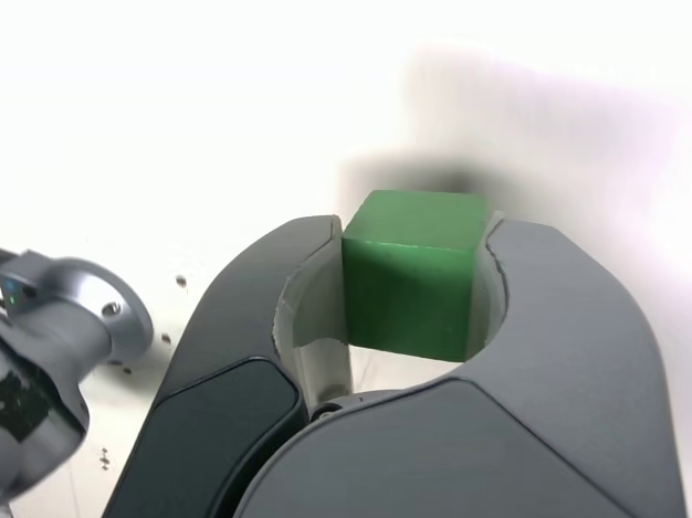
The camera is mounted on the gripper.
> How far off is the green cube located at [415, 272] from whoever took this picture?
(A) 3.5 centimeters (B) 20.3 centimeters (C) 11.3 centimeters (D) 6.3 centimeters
C
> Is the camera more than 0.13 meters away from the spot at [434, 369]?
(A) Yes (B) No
A
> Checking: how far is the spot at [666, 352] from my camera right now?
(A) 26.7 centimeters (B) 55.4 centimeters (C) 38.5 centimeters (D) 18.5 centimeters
A
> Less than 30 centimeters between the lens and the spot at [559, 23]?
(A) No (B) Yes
B
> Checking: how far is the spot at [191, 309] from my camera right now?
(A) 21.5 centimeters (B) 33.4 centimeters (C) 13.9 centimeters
B
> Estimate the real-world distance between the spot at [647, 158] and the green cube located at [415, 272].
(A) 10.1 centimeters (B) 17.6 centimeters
B
